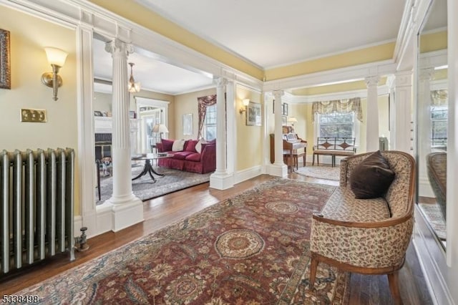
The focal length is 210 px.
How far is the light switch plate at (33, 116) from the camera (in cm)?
187.5
